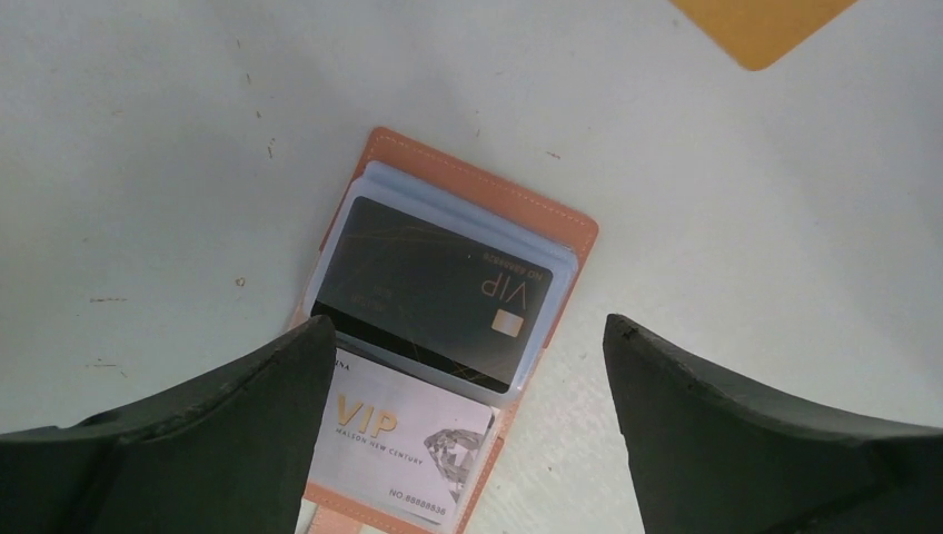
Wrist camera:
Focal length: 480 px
right or left: gripper position relative to the dark card in the photo?
1) left
2) right
2
is the gripper's straight-ahead path within 2 cm of the card holder at (535, 211)?
1) No
2) Yes
1
can you tell me if the card holder at (535, 211) is down or up from the dark card in the picture?
1) up
2) down
1
